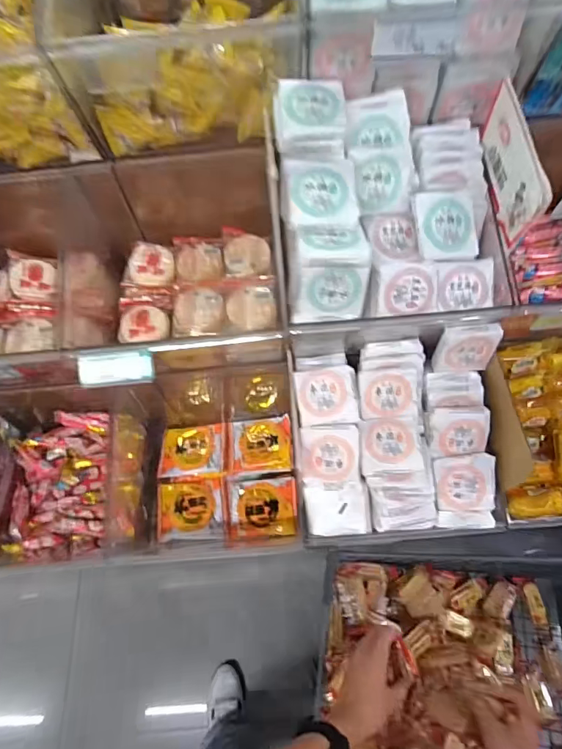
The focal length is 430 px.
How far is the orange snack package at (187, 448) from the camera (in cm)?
85.0
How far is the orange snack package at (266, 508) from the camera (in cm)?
80.0
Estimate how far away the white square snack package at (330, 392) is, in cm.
62.4
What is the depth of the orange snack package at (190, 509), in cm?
80.9
